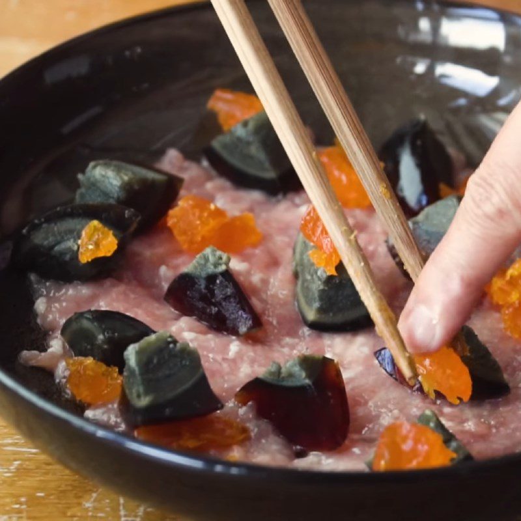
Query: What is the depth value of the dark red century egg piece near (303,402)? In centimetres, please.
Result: approximately 31.9 centimetres
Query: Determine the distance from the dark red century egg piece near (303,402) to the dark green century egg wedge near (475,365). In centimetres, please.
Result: approximately 4.9 centimetres
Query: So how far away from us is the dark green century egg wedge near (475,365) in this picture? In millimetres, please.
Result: approximately 336 millimetres
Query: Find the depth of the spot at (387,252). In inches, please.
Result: approximately 15.2 inches
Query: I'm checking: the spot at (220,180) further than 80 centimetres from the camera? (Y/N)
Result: N
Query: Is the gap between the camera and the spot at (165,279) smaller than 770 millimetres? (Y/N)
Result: Y
